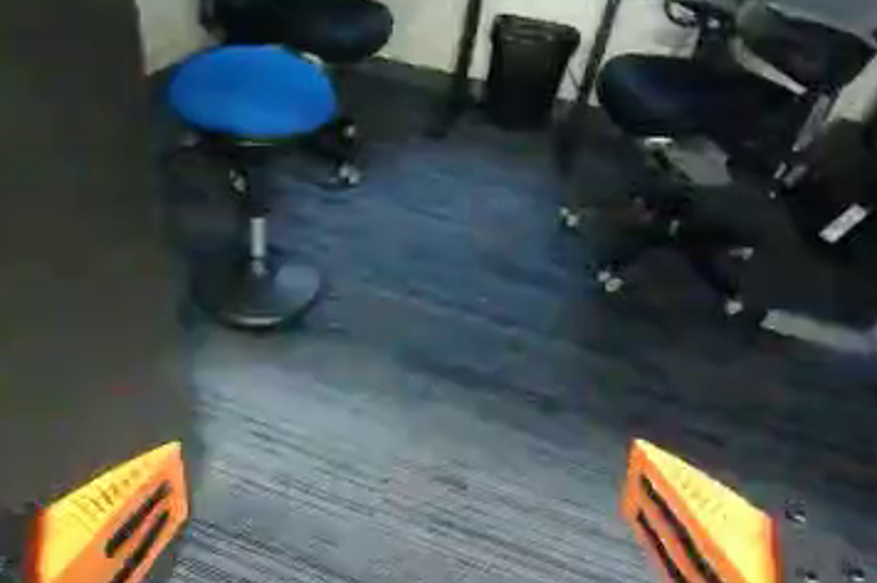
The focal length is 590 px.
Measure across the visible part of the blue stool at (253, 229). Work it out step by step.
Physical size ≈ 59.5 cm
Endpoints: (253, 48), (253, 329)
Apparent size = 329 - 48 = 281 px
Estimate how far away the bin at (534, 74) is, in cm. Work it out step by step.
Physical size ≈ 30.9 cm
Endpoints: (489, 69), (560, 78)
Apparent size = √((560 - 489)² + (78 - 69)²) = 72 px
Depth = focal length · physical size / apparent size = 590 · 30.9 / 72 = 253.2 cm
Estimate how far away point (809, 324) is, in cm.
159.0
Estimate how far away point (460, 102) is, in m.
2.707
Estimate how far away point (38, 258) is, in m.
0.481
